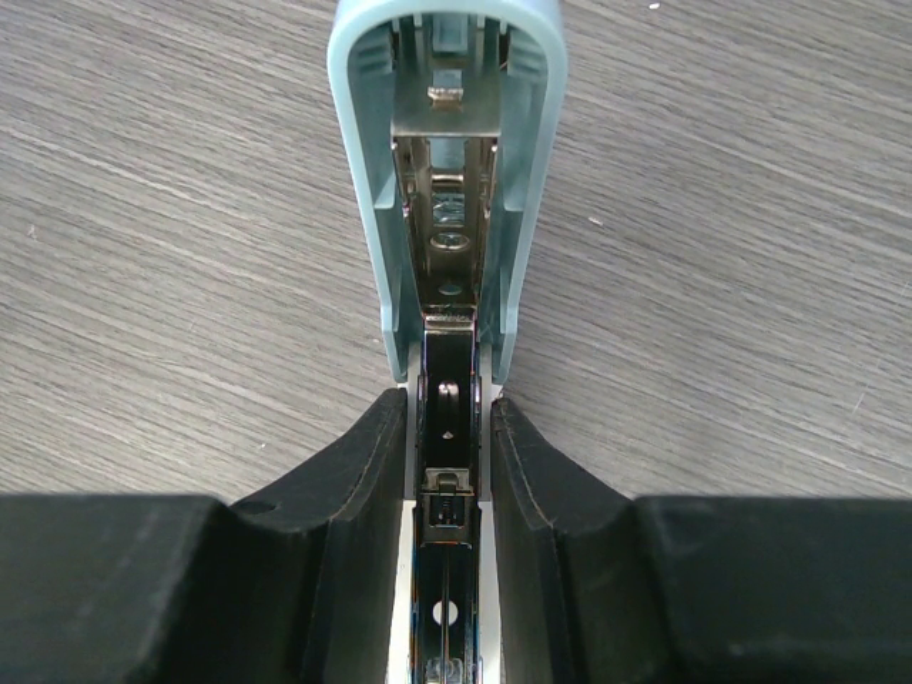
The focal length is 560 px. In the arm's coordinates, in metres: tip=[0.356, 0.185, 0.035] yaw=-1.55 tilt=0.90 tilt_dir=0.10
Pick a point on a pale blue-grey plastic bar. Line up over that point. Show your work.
Pale blue-grey plastic bar: pixel (359, 57)
Where the gripper would land: (447, 408)
Error right in the image: about -0.002 m
Error up in the image: about 0.054 m
Image right, in the arm's axes = (cos(yaw), sin(yaw)) = (cos(-1.55), sin(-1.55)) = (0.021, -1.000)
Image up, in the arm's axes = (-sin(yaw), cos(yaw)) = (1.000, 0.021)
Move = error right * image right + error up * image up = -0.002 * (0.021, -1.000) + 0.054 * (1.000, 0.021) = (0.054, 0.003) m
New position = tip + move = (0.356, 0.185) + (0.054, 0.003) = (0.410, 0.188) m
Length of the move = sqrt(0.054^2 + 0.003^2) = 0.054 m
Lined up already (within 0.02 m)? 0.054 >= 0.02, so no
